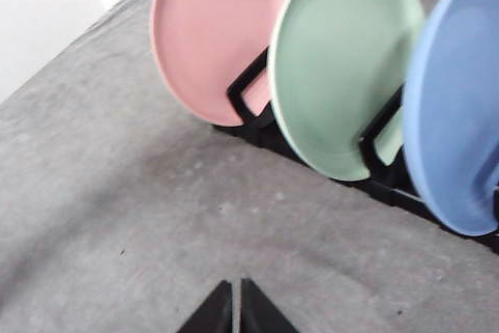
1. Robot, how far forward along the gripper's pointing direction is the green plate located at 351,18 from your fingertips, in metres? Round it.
Around 0.35 metres forward.
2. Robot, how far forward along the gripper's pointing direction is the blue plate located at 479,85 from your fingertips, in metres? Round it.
Around 0.27 metres forward.
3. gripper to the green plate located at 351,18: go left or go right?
Confirmed: right.
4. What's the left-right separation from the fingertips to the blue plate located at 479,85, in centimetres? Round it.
Best guess: 19 centimetres right.
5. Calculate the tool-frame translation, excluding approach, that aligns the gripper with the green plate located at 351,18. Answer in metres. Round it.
It's 0.11 metres right and 0.06 metres up.
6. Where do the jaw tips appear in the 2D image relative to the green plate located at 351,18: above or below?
In the 2D image, the jaw tips are below the green plate located at 351,18.
